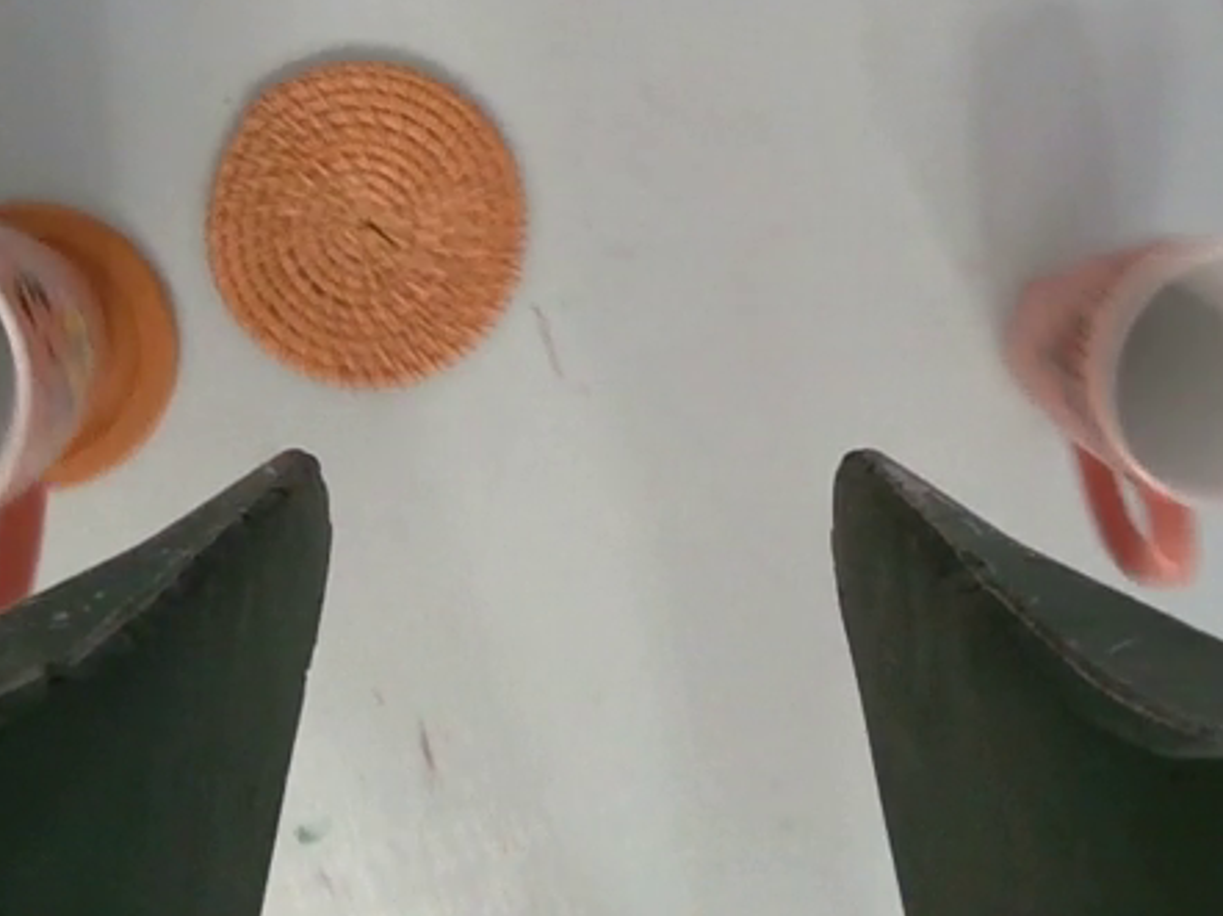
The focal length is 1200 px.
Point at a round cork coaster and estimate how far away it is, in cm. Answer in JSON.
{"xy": [369, 214], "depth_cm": 37.3}
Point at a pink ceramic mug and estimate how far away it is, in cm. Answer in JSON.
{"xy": [1185, 333], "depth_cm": 34.3}
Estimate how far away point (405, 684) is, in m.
0.389
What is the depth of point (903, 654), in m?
0.117
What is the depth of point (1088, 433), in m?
0.326
